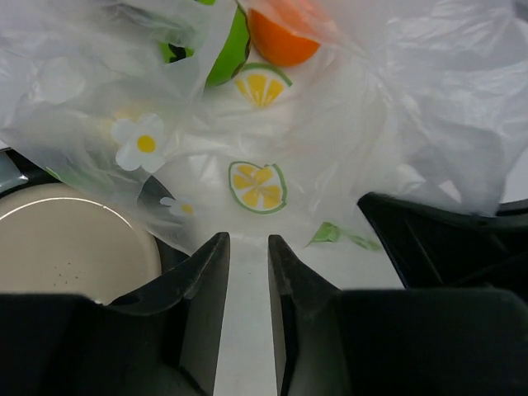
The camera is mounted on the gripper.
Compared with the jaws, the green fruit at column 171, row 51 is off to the left.
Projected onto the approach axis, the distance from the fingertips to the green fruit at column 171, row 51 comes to 202 millimetres.
